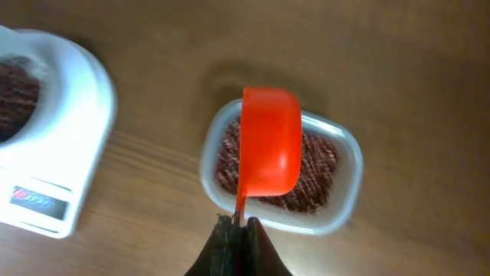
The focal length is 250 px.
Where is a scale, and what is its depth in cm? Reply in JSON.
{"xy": [48, 160], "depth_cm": 28.2}
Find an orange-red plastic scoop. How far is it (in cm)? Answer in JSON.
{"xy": [257, 176], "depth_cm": 10.0}
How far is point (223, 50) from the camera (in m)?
0.331
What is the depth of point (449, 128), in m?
0.350
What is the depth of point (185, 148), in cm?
31.9
